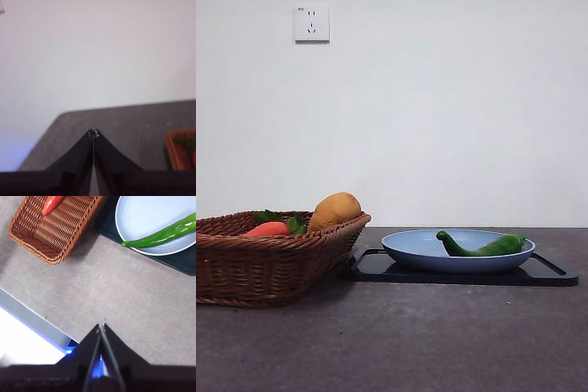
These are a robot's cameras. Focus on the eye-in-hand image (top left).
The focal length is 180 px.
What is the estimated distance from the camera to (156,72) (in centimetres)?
76.0

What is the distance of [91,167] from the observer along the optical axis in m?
0.12

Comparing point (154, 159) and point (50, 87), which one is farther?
point (50, 87)

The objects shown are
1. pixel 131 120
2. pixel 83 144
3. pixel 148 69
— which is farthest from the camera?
pixel 148 69

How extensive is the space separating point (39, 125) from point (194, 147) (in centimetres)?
68.3

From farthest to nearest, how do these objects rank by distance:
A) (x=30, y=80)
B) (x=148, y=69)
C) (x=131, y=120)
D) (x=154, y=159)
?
1. (x=30, y=80)
2. (x=148, y=69)
3. (x=131, y=120)
4. (x=154, y=159)

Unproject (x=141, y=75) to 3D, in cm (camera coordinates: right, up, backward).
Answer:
(17.9, 9.4, -77.0)

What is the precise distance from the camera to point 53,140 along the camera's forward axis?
634mm

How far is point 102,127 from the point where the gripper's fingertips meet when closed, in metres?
0.55

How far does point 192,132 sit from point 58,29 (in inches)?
23.78

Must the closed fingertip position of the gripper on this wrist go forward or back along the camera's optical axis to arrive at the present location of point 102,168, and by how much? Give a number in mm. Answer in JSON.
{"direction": "back", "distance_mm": 32}

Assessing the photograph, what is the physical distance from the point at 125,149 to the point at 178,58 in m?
0.43

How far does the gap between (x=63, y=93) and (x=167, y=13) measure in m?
0.52

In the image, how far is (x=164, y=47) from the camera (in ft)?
2.38

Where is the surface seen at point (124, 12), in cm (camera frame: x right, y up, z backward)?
(9.9, 32.1, -70.2)

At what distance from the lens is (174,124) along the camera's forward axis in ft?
2.00

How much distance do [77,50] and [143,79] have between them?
0.30 m

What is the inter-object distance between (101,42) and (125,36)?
0.10 m

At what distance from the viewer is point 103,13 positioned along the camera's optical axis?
71.1cm

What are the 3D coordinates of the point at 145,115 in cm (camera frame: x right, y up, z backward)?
(17.8, -6.6, -70.5)

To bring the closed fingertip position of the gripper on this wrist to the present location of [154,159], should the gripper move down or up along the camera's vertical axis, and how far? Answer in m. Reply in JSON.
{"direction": "down", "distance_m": 0.123}

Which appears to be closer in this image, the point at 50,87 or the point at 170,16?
the point at 170,16

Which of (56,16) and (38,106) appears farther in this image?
(38,106)

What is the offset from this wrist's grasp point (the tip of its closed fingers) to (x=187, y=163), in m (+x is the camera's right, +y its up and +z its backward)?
(0.202, -0.116, -0.299)

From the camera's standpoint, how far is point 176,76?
759mm

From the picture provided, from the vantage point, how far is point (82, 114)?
820mm

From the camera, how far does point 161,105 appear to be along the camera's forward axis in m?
0.76
